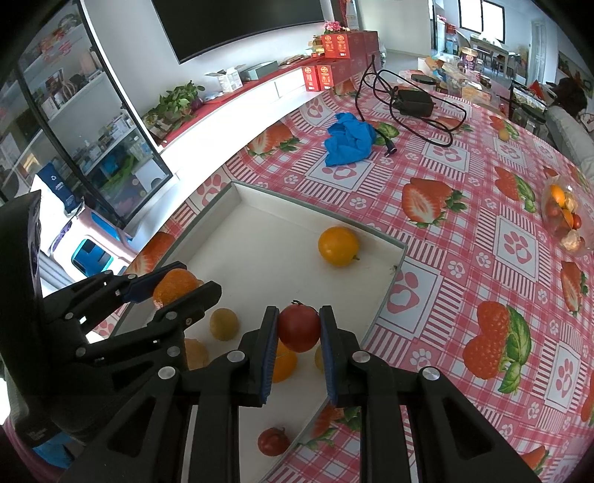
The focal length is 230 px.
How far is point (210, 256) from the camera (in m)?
0.243
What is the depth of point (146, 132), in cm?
99.8
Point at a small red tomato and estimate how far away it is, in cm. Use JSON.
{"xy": [273, 441], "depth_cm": 12.4}
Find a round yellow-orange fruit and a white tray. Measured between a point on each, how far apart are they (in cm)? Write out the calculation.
Round yellow-orange fruit: at (337, 243), depth ≈ 19.1 cm
White tray: at (252, 242), depth ≈ 24.2 cm
Difference in the image plane ≈ 8.2 cm
Depth difference = 24.2 - 19.1 = 5.1 cm
Distance = √(difference in the image plane² + depth difference²) = √(8.2² + 5.1²) = 9.7 cm
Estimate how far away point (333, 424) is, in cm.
14.0
